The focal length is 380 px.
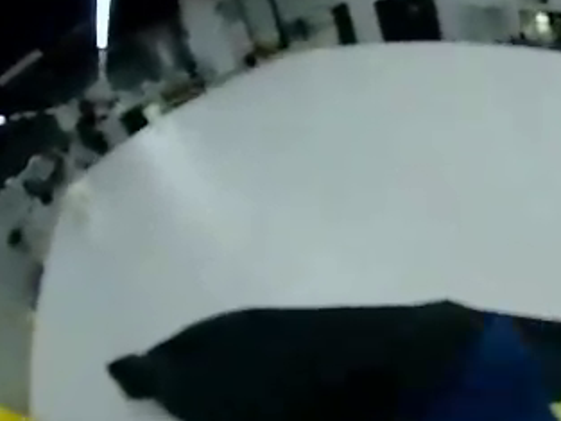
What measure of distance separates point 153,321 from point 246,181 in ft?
0.85

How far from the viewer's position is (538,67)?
61.1 centimetres

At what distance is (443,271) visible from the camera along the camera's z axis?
0.879 ft

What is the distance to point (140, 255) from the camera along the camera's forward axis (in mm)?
516

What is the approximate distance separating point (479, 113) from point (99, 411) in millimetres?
604

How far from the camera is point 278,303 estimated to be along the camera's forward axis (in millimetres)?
314

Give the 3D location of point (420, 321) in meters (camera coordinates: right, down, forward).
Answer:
(0.093, 0.075, 0.233)

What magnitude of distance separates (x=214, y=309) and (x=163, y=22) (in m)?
5.75

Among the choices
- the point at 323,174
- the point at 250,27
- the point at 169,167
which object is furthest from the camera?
the point at 250,27

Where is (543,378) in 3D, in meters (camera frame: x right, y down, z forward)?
(0.146, 0.093, 0.158)

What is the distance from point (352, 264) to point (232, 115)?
76.8cm

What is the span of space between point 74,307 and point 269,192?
0.34m

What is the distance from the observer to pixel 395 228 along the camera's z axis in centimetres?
33.5

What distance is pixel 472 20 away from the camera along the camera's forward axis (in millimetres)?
2133

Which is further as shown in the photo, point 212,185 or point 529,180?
point 212,185

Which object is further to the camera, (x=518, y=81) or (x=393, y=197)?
(x=518, y=81)

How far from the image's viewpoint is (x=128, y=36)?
484.6cm

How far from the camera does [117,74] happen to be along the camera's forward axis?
497.3 cm

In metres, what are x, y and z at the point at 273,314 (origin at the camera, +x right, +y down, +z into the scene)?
(-0.007, 0.084, 0.300)

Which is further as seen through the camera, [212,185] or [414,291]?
[212,185]

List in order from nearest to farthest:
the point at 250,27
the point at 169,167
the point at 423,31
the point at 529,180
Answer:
1. the point at 529,180
2. the point at 169,167
3. the point at 423,31
4. the point at 250,27

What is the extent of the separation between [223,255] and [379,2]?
97.85 inches

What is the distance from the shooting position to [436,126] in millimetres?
491
